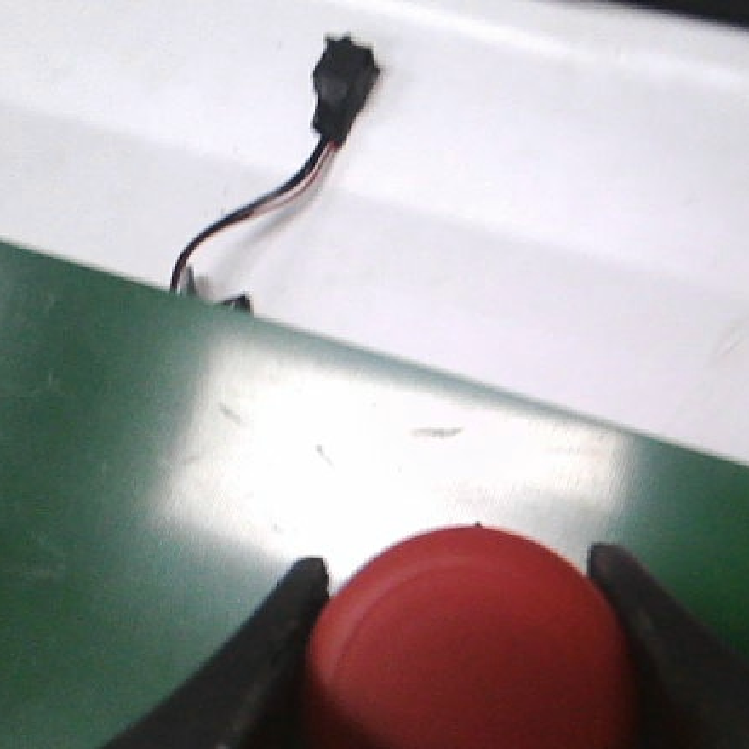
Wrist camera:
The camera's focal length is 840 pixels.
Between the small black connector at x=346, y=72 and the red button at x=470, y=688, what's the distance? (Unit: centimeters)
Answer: Estimated: 30 centimeters.
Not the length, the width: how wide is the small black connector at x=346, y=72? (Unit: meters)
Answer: Looks like 0.02 meters.
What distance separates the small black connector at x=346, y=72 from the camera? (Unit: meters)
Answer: The camera is 0.33 meters from the small black connector at x=346, y=72.
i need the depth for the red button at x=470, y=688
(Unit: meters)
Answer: It's about 0.08 meters away.
